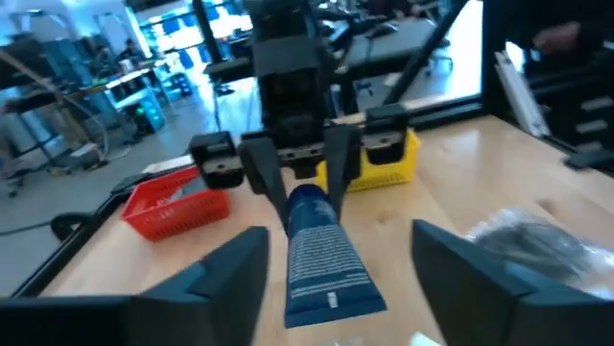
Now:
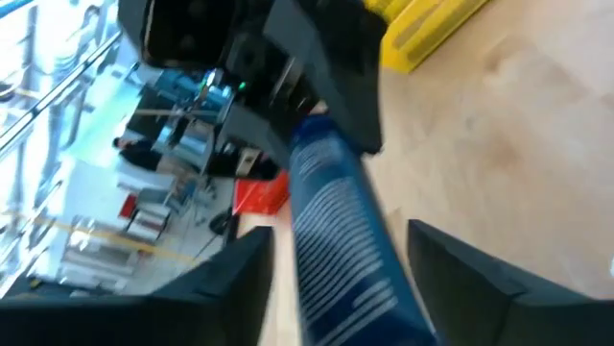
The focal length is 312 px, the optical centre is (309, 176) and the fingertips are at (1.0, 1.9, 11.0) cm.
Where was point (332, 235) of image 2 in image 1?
[328, 249]
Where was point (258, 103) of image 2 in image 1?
[277, 150]
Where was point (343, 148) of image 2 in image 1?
[332, 212]
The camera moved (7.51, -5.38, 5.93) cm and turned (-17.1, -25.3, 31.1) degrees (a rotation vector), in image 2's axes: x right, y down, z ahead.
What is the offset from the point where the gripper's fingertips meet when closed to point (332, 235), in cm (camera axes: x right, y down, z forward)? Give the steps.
Match in image 1: (328, 249)
Lens distortion: small
Corrected for the turn = (328, 249) rotated by (17.1, 25.3, -31.1) degrees = (488, 97)
Shift in x = 488 - 332 = 156 px
Pixels from centre = 488 - 309 = 179 px
Depth = (focal length * move right - pixels from centre * move ahead) / shift = (312 * 7.51 - 179 * 5.93) / 156 = (2343.12 - 1061.47) / 156 = 1281.65 / 156 = 8.2 cm
Right of the camera = (x - centre x) * depth / focal length = (332 - 309) * 8.2 / 312 = 0.6 cm
Down from the camera = (y - centre y) * depth / focal length = (235 - 176) * 8.2 / 312 = 1.6 cm
From the fingertips = (right, down, depth) - fingertips = (0.6, 1.6, 8.2) - (1.0, 1.9, 11.0) = (-0.4, -0.3, -2.8) cm
Is that point where the fingertips would close? maybe
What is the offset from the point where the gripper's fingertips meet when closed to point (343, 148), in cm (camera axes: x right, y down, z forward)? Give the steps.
Match in image 1: (332, 212)
Lens distortion: small
Corrected for the turn = (332, 212) rotated by (17.1, 25.3, -31.1) degrees = (472, 57)
Shift in x = 472 - 343 = 129 px
Pixels from centre = 472 - 309 = 163 px
Depth = (focal length * move right - pixels from centre * move ahead) / shift = (312 * 7.51 - 163 * 5.93) / 129 = (2343.12 - 966.59) / 129 = 1376.53 / 129 = 10.7 cm
Right of the camera = (x - centre x) * depth / focal length = (343 - 309) * 10.7 / 312 = 1.2 cm
Down from the camera = (y - centre y) * depth / focal length = (148 - 176) * 10.7 / 312 = -1.0 cm
From the fingertips = (right, down, depth) - fingertips = (1.2, -1.0, 10.7) - (1.0, 1.9, 11.0) = (0.2, -2.9, -0.3) cm
Is that point where the fingertips would close? no
